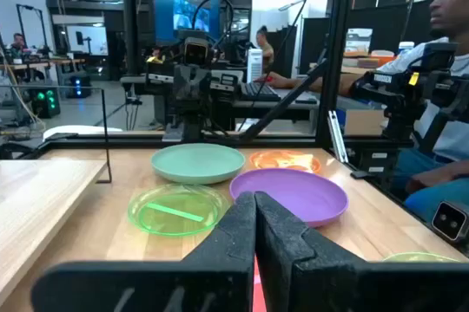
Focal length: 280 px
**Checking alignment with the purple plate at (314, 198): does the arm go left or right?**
Right.

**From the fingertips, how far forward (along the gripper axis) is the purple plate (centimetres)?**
34.0 cm.

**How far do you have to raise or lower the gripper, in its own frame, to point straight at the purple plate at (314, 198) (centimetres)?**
Down by 17.7 cm.

